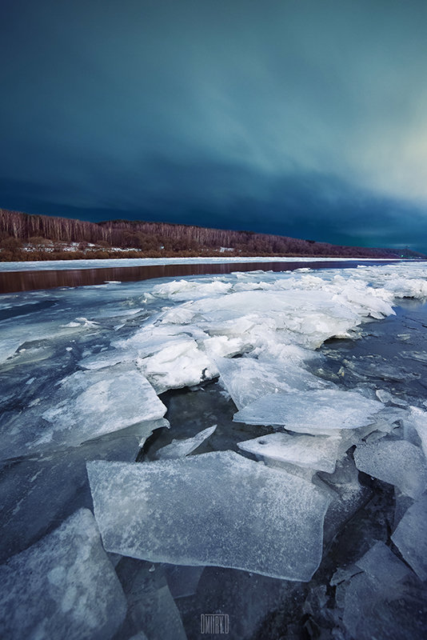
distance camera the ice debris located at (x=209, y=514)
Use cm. Approximately 111.0 centimetres
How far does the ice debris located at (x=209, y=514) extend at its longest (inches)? Approximately 33.5 inches
